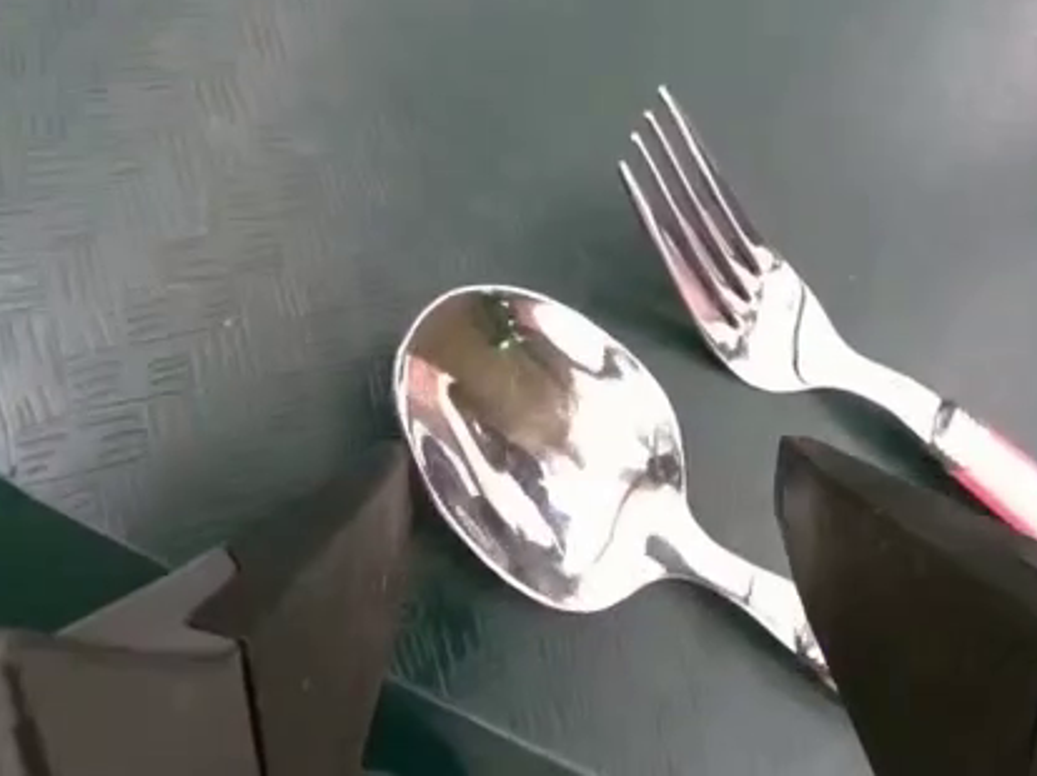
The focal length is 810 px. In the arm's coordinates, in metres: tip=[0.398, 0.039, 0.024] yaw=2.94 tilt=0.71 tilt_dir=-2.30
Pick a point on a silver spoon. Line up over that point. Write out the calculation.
Silver spoon: pixel (534, 439)
Spot straight below the gripper: (546, 482)
Gap right in the picture ~ -0.002 m
Gap up in the picture ~ 0.007 m
Picture right, in the arm's axes = (cos(yaw), sin(yaw)) = (cos(2.94), sin(2.94)) = (-0.980, 0.200)
Picture up, in the arm's axes = (-sin(yaw), cos(yaw)) = (-0.200, -0.980)
Move = gap right * picture right + gap up * picture up = -0.002 * (-0.980, 0.200) + 0.007 * (-0.200, -0.980) = (0.001, -0.007) m
Target = tip + move = (0.398, 0.039) + (0.001, -0.007) = (0.399, 0.032) m
Distance to move = sqrt(0.001**2 + (-0.007)**2) = 0.007 m
Lined up before moving (within 0.02 m)? 0.007 < 0.02, so yes
